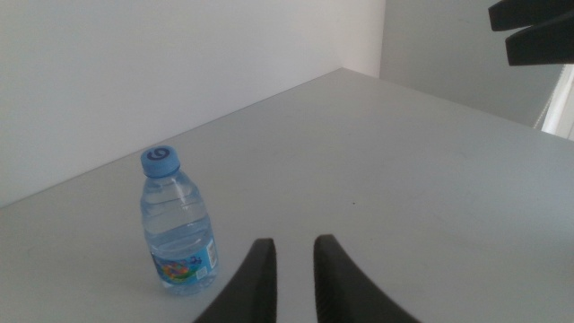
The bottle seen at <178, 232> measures 6.2 centimeters across.
